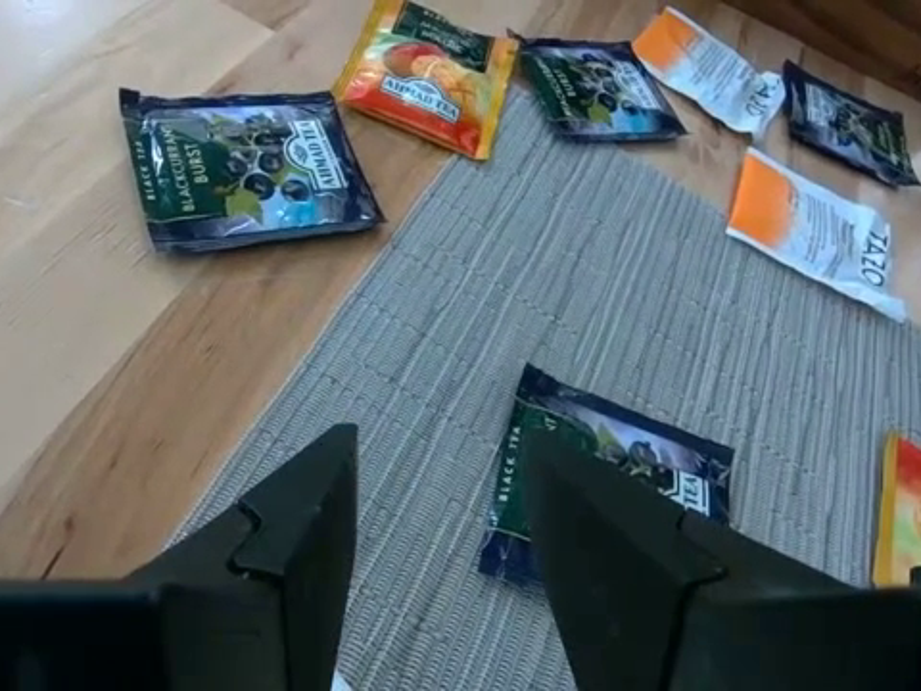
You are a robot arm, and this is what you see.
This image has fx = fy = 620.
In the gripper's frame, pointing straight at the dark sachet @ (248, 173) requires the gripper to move up.
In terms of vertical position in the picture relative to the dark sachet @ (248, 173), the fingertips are further down.
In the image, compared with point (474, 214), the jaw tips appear lower.
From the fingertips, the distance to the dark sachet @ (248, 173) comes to 133 mm.
